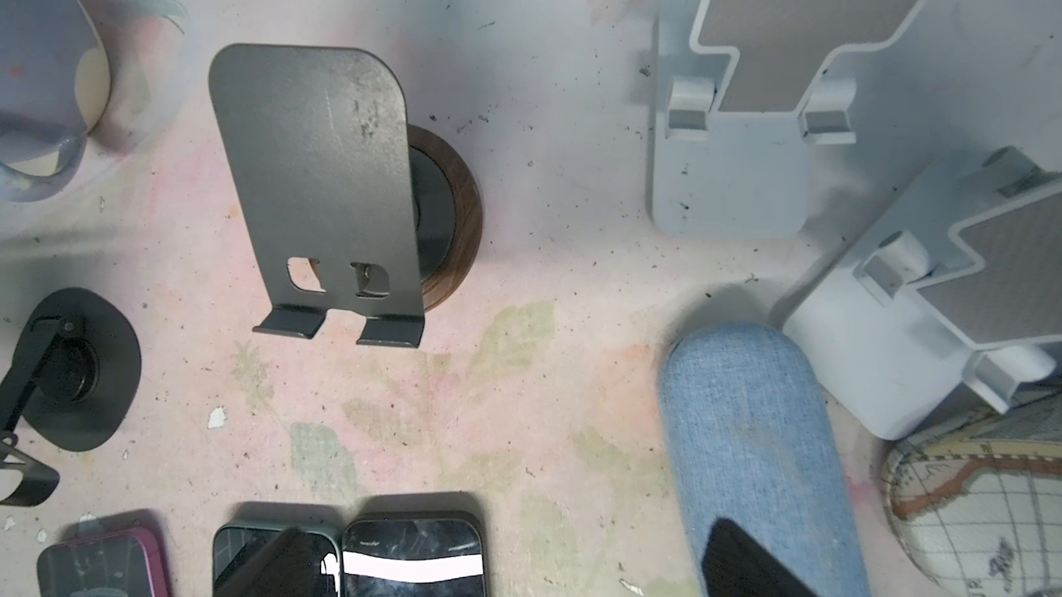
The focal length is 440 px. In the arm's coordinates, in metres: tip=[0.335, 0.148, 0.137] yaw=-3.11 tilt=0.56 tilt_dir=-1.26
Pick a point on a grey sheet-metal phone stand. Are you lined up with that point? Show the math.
Grey sheet-metal phone stand: at (310, 106)
Where the gripper would land: (540, 422)
Gap right in the picture ≈ -0.066 m
Gap up in the picture ≈ 0.111 m
Picture right, in the arm's axes = (cos(yaw), sin(yaw)) = (cos(-3.11), sin(-3.11)) = (-1.000, -0.032)
Picture up, in the arm's axes = (-sin(yaw), cos(yaw)) = (0.032, -1.000)
Move = gap right × picture right + gap up × picture up = -0.066 × (-1.000, -0.032) + 0.111 × (0.032, -1.000) = (0.070, -0.109) m
Target = tip + move = (0.335, 0.148) + (0.070, -0.109) = (0.405, 0.039) m
Distance to move = √(0.070² + (-0.109)²) = 0.130 m
Lined up (within 0.02 m)? 0.130 ≥ 0.02, so no
